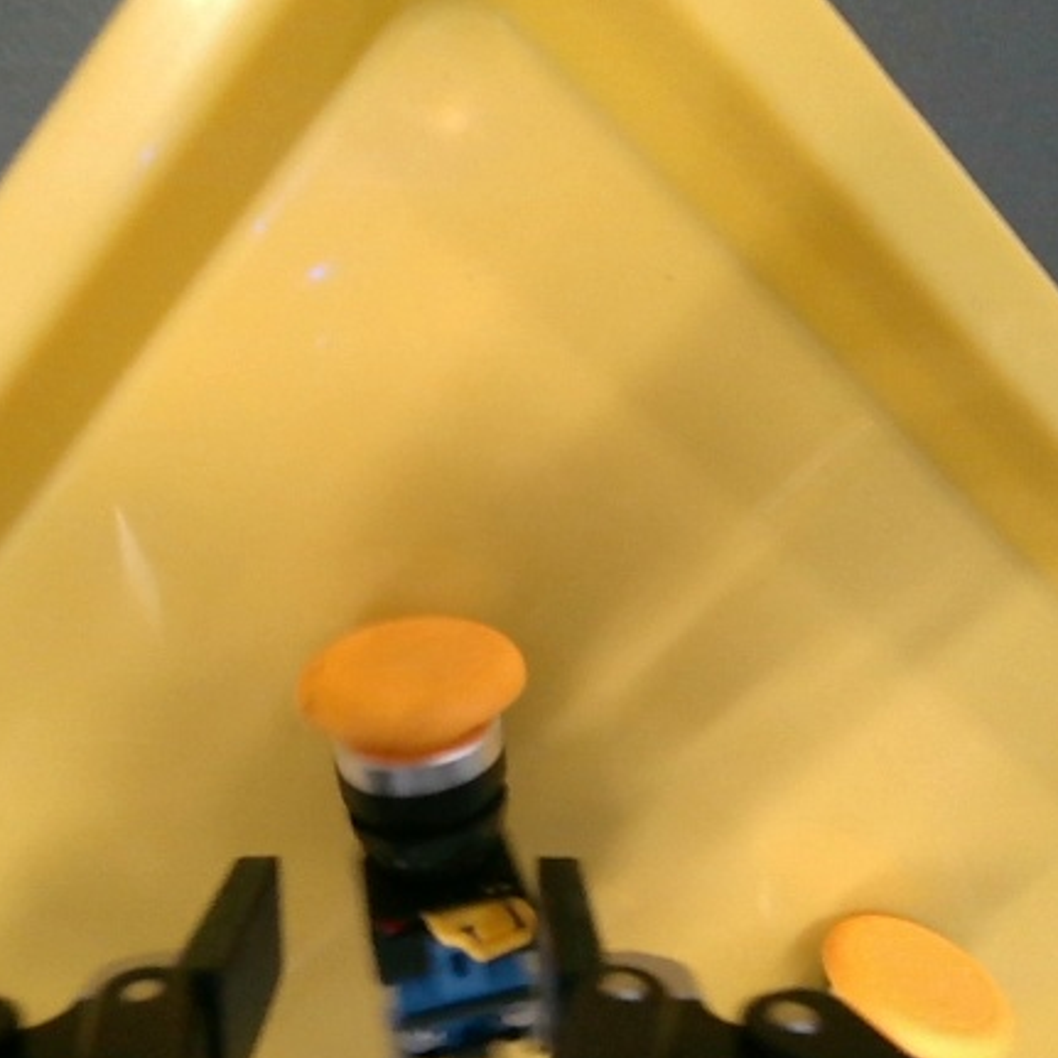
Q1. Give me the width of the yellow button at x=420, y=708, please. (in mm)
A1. 36 millimetres.

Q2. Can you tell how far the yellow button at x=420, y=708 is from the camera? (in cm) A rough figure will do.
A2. 14 centimetres.

